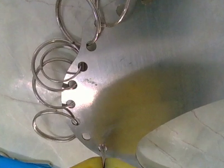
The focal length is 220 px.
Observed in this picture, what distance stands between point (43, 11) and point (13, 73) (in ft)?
0.11

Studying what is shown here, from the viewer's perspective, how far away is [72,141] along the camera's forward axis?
0.364ft

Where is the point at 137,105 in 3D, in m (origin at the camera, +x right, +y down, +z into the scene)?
(0.011, 0.010, 0.097)

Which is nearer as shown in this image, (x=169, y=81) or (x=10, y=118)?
(x=169, y=81)

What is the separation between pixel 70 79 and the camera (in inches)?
3.90

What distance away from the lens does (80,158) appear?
11.3 centimetres

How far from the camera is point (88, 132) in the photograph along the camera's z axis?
0.11 metres

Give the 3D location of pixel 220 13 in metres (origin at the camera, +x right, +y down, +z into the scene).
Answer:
(0.040, -0.026, 0.081)

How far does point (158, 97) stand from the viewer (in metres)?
0.09

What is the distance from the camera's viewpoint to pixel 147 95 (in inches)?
3.74

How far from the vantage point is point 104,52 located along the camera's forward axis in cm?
9.3

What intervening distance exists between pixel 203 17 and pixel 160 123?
0.05 meters

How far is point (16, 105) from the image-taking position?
0.361 feet

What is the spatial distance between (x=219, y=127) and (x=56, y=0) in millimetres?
89

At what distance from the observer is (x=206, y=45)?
0.278 ft

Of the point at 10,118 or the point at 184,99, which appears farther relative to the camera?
the point at 10,118

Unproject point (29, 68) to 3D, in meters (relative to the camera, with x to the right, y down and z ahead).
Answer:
(-0.040, -0.007, 0.103)

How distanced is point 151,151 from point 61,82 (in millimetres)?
54

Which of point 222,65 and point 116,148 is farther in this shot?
point 116,148

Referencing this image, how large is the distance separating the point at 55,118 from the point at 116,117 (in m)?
0.03

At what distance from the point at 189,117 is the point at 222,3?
1.84 inches
